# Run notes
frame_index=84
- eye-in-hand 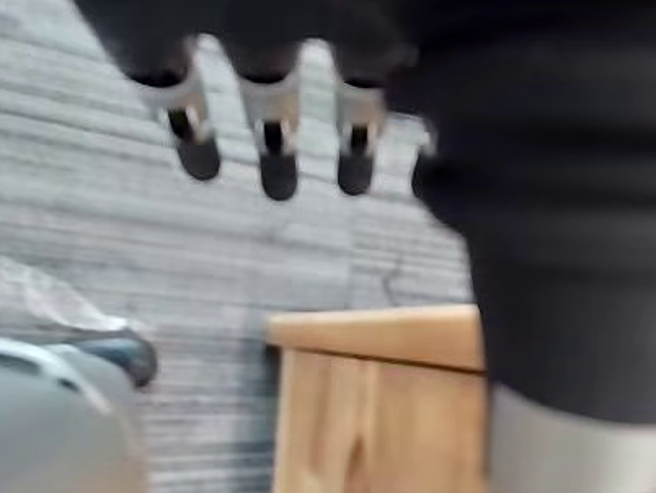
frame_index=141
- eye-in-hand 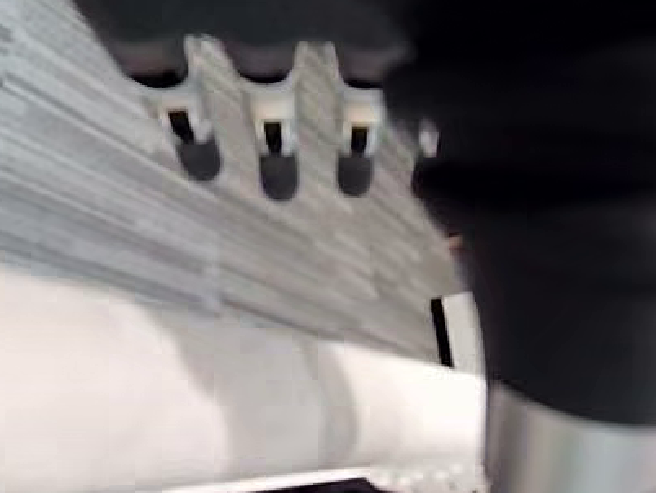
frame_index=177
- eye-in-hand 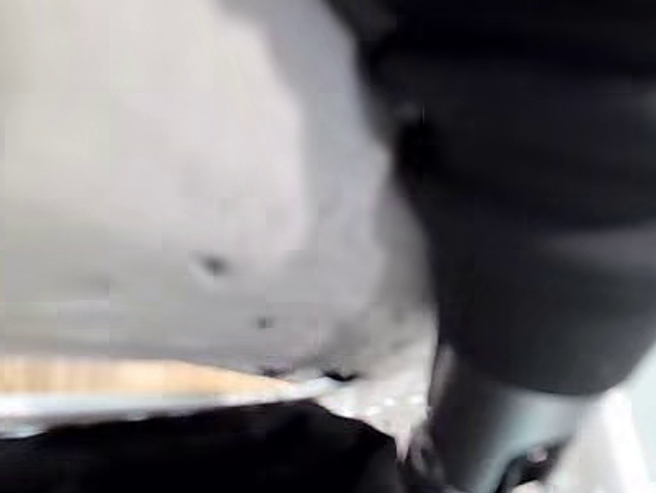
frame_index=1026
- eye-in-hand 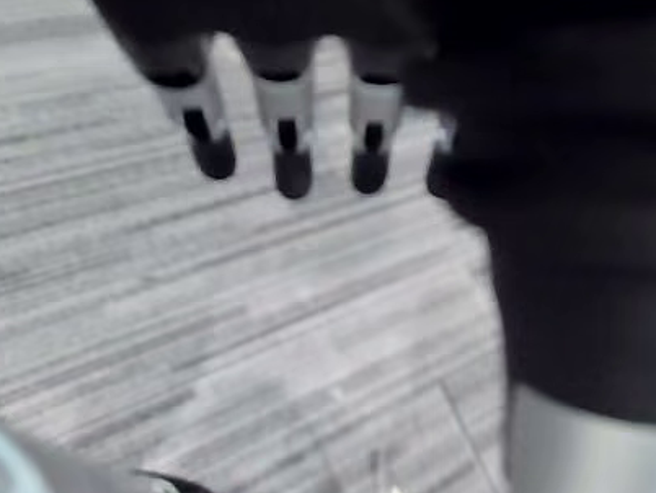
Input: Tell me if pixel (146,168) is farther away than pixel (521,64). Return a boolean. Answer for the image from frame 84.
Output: True
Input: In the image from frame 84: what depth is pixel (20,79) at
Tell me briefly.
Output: About 21.0 inches from the camera.
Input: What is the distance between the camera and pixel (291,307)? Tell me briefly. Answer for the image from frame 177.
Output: 2.9 inches or so.
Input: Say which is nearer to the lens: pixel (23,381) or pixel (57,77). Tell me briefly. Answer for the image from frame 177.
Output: Pixel (57,77) is closer to the camera.
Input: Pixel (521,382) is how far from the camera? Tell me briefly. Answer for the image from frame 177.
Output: The depth is 2.8 inches.
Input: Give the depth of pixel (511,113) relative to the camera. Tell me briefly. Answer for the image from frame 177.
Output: About 1.9 inches from the camera.
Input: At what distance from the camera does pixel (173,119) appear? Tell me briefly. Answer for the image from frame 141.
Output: 5.6 inches.
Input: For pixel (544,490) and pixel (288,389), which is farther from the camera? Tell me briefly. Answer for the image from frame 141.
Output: Pixel (288,389) is farther.
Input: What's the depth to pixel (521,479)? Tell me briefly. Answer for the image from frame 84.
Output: 2.7 inches from the camera.
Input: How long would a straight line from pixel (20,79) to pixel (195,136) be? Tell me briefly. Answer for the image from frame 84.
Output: roughly 19.1 inches
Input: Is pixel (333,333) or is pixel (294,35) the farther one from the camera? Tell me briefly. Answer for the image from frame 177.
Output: Pixel (333,333) is further.
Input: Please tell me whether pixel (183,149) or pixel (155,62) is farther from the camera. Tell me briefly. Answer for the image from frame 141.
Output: Pixel (183,149), I'd say.
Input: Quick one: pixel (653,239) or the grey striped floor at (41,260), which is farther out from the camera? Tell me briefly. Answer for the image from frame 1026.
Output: The grey striped floor at (41,260).
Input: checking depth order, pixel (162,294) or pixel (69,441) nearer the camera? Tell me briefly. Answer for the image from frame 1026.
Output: Pixel (69,441) is in front.
